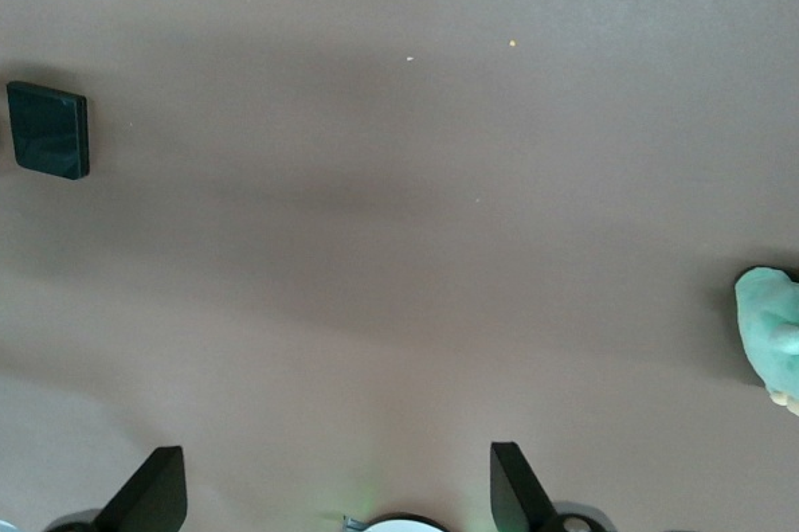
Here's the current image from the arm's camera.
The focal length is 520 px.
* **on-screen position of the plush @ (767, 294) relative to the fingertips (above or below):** above
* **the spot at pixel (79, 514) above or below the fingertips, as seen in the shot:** below
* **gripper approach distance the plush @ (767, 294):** 26.3 cm
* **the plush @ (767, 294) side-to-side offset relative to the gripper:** 34.2 cm right
